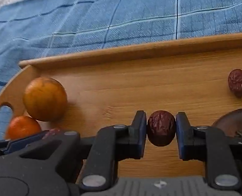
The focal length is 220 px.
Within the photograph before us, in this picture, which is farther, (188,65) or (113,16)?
(113,16)

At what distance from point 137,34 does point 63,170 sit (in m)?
0.273

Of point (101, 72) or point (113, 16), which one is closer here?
point (101, 72)

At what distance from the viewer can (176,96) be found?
9.07 inches

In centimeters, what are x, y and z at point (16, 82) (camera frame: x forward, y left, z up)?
(30.8, 15.5, 1.7)

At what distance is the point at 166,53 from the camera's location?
0.863 feet

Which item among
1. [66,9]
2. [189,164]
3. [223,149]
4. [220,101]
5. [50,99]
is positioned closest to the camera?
[223,149]

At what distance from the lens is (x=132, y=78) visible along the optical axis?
26.5cm

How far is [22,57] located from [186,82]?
0.941 feet

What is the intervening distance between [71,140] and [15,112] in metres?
0.239

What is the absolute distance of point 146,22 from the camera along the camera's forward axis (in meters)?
0.326

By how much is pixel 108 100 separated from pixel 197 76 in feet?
0.337

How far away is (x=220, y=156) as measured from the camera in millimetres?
71

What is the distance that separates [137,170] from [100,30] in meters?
0.234

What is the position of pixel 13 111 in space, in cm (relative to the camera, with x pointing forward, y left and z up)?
(29.4, 15.2, -2.3)

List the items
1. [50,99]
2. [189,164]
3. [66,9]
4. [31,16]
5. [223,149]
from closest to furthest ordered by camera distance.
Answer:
1. [223,149]
2. [189,164]
3. [50,99]
4. [66,9]
5. [31,16]

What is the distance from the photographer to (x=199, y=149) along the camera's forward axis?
0.093 m

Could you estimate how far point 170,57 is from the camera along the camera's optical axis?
26.3 centimetres

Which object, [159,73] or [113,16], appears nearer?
[159,73]

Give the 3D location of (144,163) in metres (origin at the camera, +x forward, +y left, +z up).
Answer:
(0.202, -0.020, -0.061)

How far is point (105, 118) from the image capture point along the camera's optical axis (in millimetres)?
246

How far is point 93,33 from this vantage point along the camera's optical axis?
1.158 ft

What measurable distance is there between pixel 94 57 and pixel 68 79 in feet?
0.155
